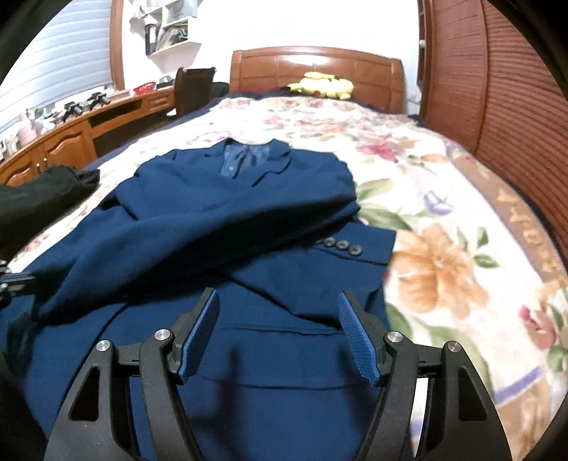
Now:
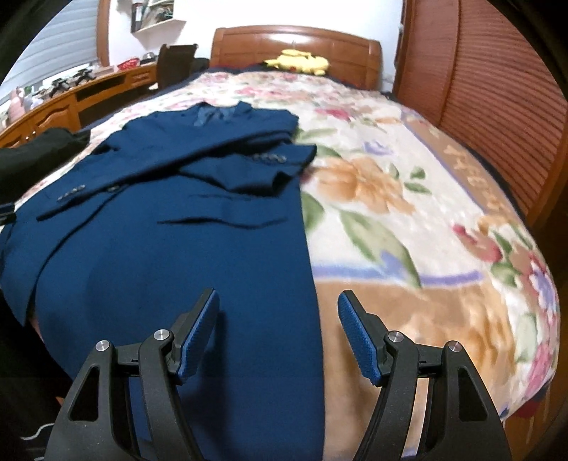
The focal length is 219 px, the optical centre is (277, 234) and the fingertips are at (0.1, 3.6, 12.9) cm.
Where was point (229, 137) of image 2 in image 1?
[273, 202]
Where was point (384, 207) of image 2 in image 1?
[465, 306]
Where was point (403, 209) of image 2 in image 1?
[480, 301]
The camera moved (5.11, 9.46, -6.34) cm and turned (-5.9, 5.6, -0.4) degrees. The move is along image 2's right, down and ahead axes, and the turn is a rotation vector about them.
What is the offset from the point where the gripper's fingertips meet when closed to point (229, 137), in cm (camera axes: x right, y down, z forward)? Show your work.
In image 1: (273, 202)
Lens distortion: too large to triangulate
Depth ≈ 29.1 cm
Right of the camera ≈ -7.0 cm
Down from the camera ≈ -14.2 cm
Offset = (right, down, depth) - fingertips = (-7.0, -14.2, 29.1) - (0.1, 3.6, 12.9) = (-7.1, -17.8, 16.2) cm
Between the fingers? no
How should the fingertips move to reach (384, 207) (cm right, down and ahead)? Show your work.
In image 1: (465, 306)
Lens distortion: too large to triangulate
Depth ≈ 25.0 cm
Right of the camera ≈ 13.4 cm
Down from the camera ≈ -3.5 cm
Offset = (right, down, depth) - fingertips = (13.4, -3.5, 25.0) - (0.1, 3.6, 12.9) = (13.3, -7.1, 12.1) cm
Between the fingers? no
